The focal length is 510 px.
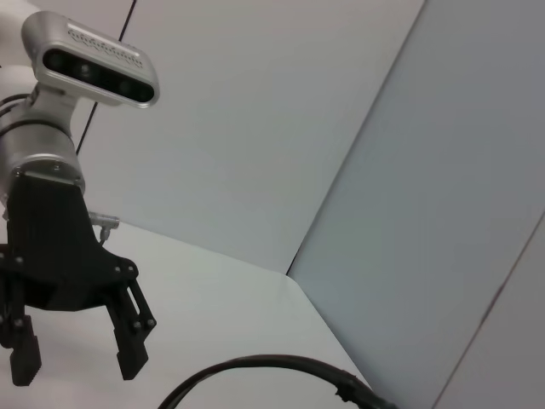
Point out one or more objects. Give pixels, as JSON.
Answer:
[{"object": "handle", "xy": [281, 361]}]

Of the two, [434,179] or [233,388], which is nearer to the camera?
[233,388]

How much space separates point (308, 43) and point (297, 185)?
234mm

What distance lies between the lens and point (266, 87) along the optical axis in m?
0.815

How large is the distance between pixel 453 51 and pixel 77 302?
64.9 centimetres

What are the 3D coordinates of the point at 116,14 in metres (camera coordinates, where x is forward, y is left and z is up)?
(0.719, 0.224, 0.264)

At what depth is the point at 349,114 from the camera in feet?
2.870

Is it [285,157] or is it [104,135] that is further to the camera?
[285,157]

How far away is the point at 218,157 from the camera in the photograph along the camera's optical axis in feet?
2.737

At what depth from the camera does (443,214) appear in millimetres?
680

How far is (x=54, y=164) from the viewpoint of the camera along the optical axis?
0.359 meters

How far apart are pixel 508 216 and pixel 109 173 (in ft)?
1.842

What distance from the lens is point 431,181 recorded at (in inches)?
28.10

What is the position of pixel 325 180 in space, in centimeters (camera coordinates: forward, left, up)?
(90.8, -8.4, 4.5)

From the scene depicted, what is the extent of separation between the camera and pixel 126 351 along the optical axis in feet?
0.926

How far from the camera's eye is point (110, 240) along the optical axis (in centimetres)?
73.6

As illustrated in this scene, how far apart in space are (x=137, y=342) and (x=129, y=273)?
0.156 ft

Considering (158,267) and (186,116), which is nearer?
(158,267)
